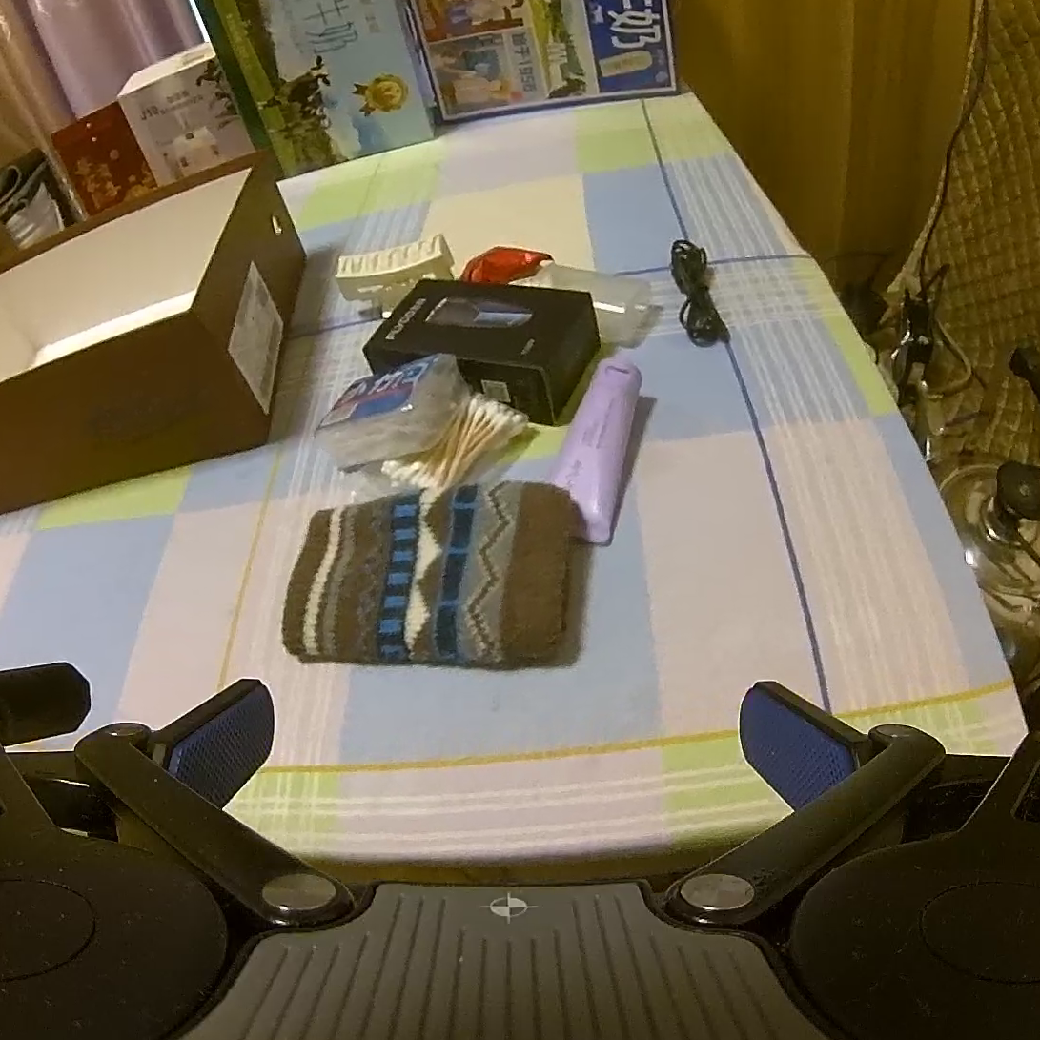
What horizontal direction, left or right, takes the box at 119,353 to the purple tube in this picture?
right
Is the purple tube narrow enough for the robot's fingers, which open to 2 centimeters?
no
